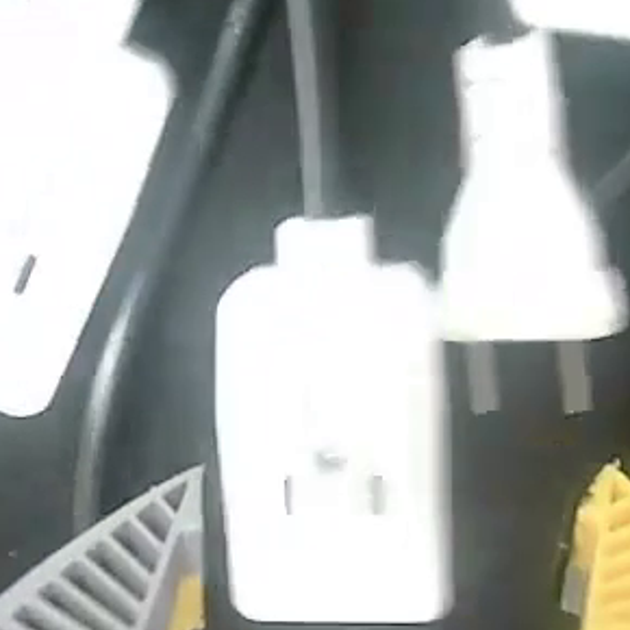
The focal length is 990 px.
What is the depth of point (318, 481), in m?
0.13
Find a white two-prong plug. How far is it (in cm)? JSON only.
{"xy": [524, 246], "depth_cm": 12.1}
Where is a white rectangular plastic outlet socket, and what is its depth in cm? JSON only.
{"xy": [331, 396], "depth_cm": 12.8}
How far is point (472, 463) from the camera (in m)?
0.15
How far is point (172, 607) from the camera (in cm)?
10.8
